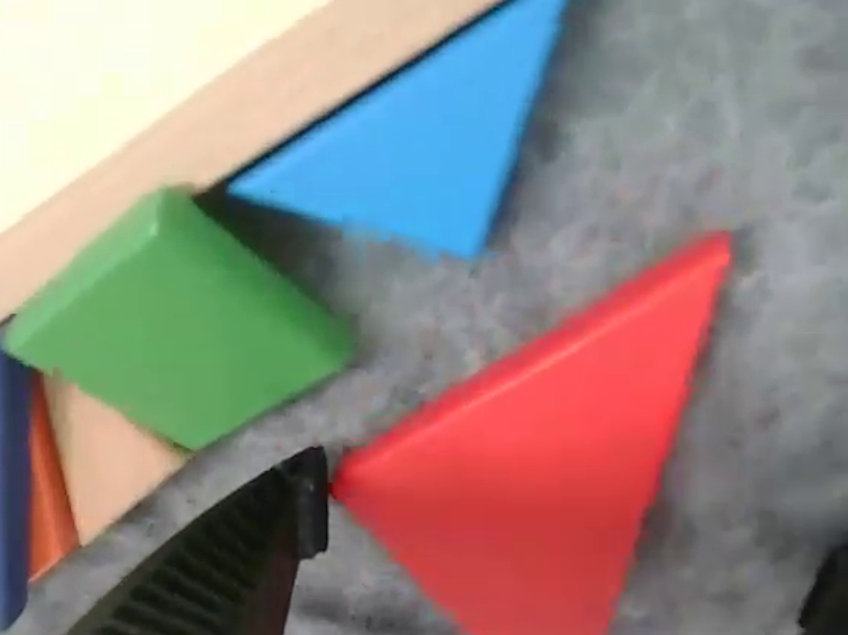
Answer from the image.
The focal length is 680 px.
[request] Measured from the camera's view, what's the offset of the green square at (171, 323) from the blue triangle at (412, 162) in left/right, up/down and forward/back? A rough figure will do.
[reply] 33 mm left, then 20 mm down, then 10 mm forward
[request] Can you tell me if the green square is too wide for a gripper that opens to 77 mm? Yes or no?
[reply] no
[request] Which way along the image's horizontal axis does the green square need to go to meet the red triangle at (509, 493)? Reply with left or right.
[reply] right
[request] Image-space vertical direction of the blue triangle at (412, 162) relative to the red triangle at (509, 493): up or down?
[reply] up
